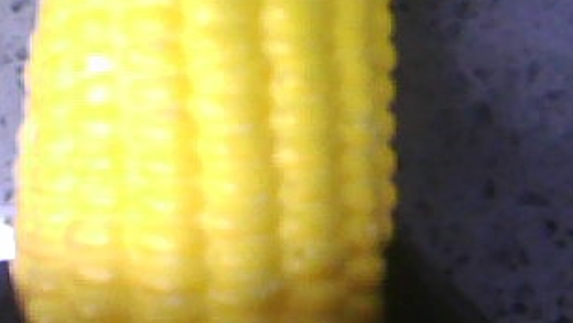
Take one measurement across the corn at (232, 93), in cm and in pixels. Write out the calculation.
True span ≈ 4.2 cm
Endpoints: (29, 93), (391, 93)
Span in pixels = 391 − 29 = 362 px
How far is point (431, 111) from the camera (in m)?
0.141
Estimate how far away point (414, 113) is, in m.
0.142
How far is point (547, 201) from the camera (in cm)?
13.8
